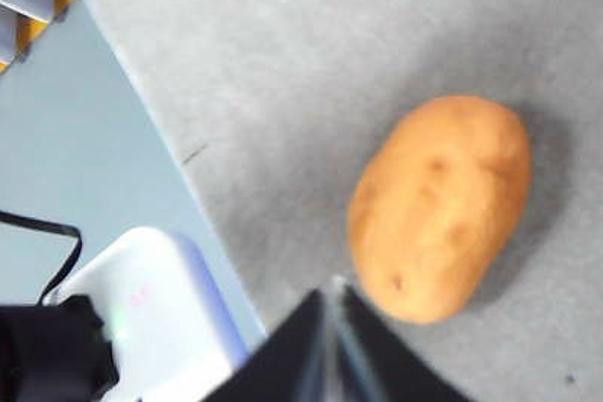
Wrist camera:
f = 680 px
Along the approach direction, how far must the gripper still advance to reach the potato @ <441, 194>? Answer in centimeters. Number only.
10.8

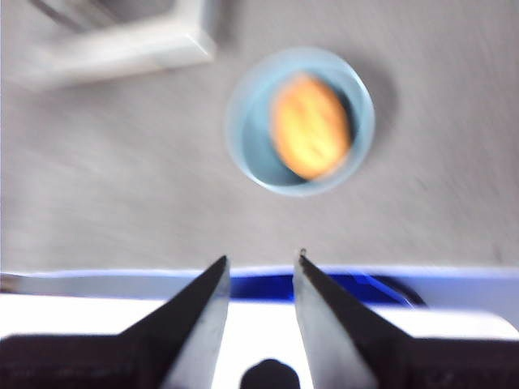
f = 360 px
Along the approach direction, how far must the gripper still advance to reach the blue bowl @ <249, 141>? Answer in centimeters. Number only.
21.0

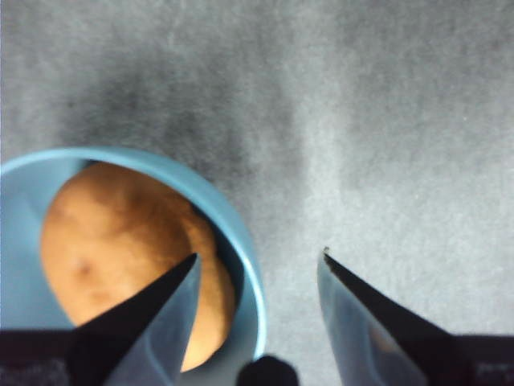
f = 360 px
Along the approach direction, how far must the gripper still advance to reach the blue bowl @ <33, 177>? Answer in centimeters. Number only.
0.6

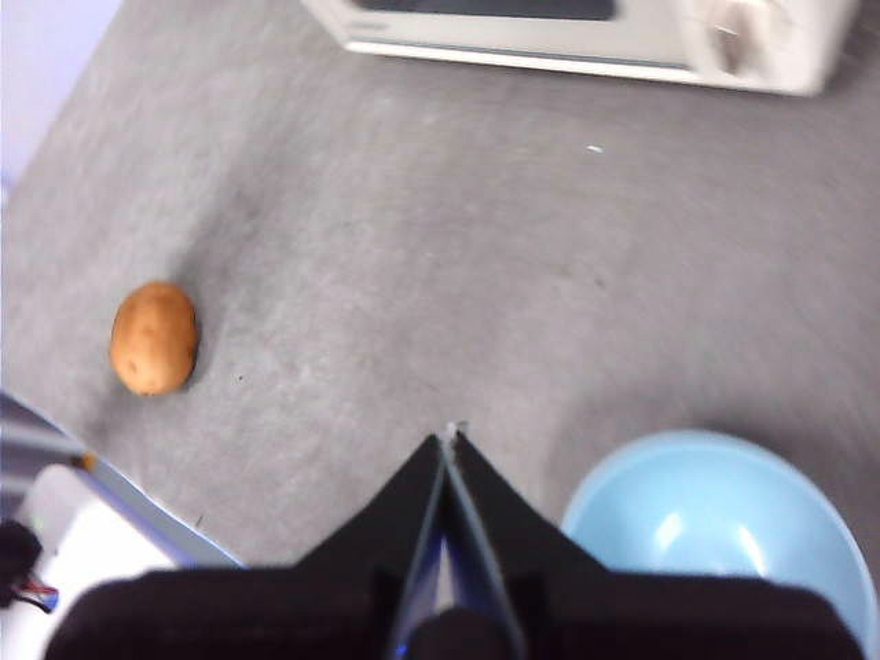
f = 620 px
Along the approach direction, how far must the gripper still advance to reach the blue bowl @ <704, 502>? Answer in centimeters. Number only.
13.1

